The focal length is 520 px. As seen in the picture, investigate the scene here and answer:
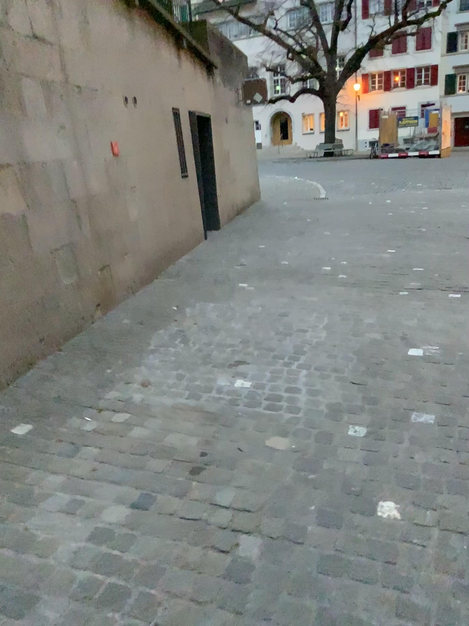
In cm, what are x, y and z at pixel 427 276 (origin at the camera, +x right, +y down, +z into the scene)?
(188, -29, 499)

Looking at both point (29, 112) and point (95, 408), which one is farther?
point (29, 112)

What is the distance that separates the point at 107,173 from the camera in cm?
462

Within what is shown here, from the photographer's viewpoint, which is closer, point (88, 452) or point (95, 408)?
point (88, 452)

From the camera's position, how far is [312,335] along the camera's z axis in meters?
3.74

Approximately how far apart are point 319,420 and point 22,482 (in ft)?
4.58

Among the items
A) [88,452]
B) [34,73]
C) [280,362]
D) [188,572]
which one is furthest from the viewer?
[34,73]

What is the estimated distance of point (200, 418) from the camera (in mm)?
2650

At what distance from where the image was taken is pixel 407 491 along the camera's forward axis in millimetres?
2047

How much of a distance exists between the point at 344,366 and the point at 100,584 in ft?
6.49

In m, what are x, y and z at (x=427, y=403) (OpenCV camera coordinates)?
(1.02, 0.51, 2.72)

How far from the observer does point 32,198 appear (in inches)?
135

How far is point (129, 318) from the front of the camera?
4.26 metres

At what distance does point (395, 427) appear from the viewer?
2.50 metres

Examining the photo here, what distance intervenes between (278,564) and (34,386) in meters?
1.94

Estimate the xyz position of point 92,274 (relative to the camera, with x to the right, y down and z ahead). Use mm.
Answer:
(-1161, -266, 4262)

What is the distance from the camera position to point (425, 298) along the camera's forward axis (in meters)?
4.41

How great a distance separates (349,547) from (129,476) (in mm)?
939

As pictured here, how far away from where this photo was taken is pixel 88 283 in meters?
4.17

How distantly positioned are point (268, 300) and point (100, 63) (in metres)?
2.61

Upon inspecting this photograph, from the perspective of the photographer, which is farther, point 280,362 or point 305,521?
point 280,362

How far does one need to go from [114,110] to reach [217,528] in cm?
418

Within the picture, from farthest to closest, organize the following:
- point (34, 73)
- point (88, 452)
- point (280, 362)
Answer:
point (34, 73) > point (280, 362) > point (88, 452)
